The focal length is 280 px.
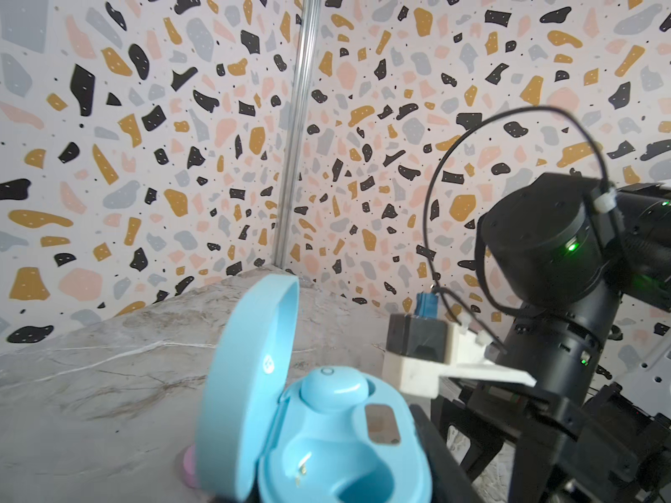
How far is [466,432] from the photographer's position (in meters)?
0.222

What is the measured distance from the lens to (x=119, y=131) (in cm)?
46.8

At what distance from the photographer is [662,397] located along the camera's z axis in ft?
0.996

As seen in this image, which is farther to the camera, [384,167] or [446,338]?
[384,167]

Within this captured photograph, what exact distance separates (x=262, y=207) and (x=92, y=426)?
1.900 feet

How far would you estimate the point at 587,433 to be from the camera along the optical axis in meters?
0.148

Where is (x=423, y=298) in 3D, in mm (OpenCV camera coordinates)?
(62, 31, 192)

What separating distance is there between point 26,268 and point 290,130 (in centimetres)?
61.3

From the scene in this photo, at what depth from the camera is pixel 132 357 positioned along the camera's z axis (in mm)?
435

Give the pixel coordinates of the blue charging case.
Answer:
[325, 434]

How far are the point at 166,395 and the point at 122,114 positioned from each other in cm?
40.8

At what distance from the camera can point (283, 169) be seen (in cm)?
84.6

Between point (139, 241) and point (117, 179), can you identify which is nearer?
point (117, 179)

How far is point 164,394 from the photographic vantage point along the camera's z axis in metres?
0.386

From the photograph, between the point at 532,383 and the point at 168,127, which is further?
the point at 168,127

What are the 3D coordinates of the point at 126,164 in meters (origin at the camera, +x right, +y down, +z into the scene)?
(-0.349, -0.134, 0.488)

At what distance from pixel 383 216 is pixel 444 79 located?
328 millimetres

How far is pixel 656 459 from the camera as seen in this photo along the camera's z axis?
300mm
